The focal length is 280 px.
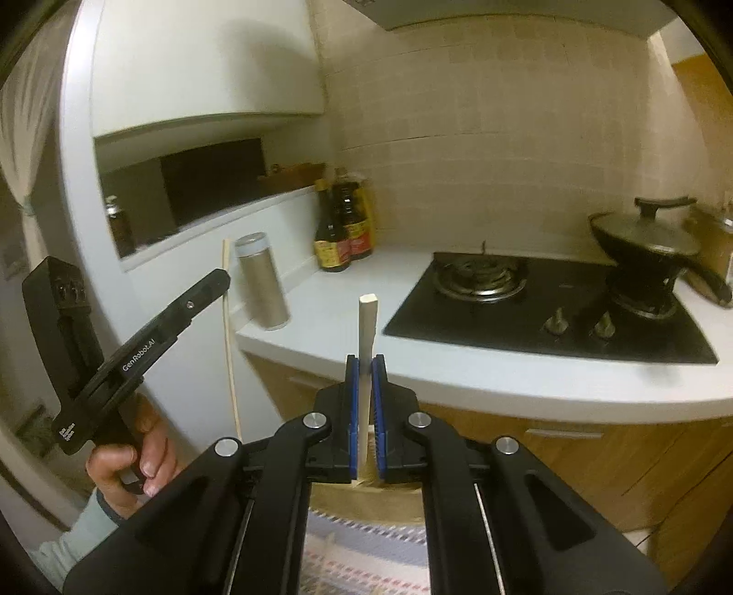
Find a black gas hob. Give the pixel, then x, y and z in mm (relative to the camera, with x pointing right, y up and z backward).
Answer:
[527,302], at (327, -9, -501)

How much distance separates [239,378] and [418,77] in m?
0.99

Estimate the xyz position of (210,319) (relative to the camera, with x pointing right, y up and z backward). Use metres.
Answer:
(-0.339, -0.046, -0.552)

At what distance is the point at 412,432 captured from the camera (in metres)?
0.07

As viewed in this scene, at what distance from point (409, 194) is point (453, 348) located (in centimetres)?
59.9

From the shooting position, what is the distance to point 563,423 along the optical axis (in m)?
0.32

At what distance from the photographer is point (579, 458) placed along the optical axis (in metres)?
0.34

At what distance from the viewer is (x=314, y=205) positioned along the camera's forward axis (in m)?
0.84

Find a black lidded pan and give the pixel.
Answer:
[651, 243]

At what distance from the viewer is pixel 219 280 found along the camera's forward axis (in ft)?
0.61

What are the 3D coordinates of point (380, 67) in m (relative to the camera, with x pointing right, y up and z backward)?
(0.052, 0.734, -0.675)

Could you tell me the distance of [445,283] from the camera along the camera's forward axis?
2.016 feet

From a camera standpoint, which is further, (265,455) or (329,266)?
(329,266)

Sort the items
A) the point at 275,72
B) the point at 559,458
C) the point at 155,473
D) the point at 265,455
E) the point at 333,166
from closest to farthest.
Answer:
the point at 265,455 < the point at 155,473 < the point at 559,458 < the point at 275,72 < the point at 333,166

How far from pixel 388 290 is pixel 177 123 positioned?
24.89 inches

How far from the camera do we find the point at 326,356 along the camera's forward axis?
0.48 metres

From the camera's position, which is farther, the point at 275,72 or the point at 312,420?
the point at 275,72

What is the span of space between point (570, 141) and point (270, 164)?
1.08m

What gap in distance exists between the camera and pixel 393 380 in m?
0.42
